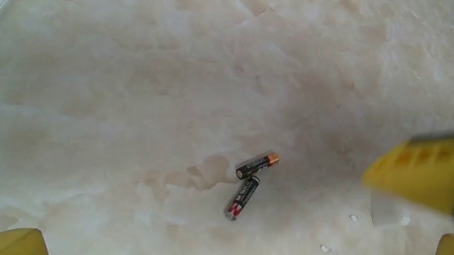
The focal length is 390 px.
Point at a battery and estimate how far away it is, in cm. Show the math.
Position in the image: (238, 202)
Opposite edges: (228, 217), (255, 176)
Size in pixels = sqrt((255 - 228)^2 + (217 - 176)^2) = 49 px
Real size: about 4.2 cm
Distance from the camera = focal length * real size / size in pixels = 390 * 4.2 / 49 = 33.4 cm
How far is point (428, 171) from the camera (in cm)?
22.2
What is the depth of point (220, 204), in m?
0.315
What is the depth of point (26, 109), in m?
0.267
